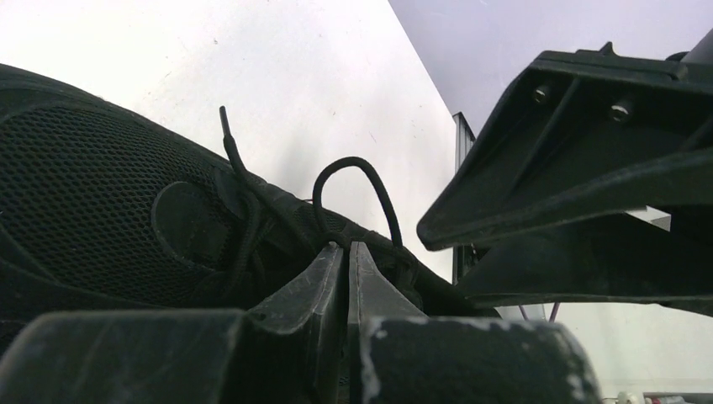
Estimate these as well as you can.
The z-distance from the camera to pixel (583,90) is 5 inches.
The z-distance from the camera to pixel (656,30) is 23 inches.
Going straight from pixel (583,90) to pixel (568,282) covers 3 inches.
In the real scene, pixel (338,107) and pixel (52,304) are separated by 12 inches, point to point.
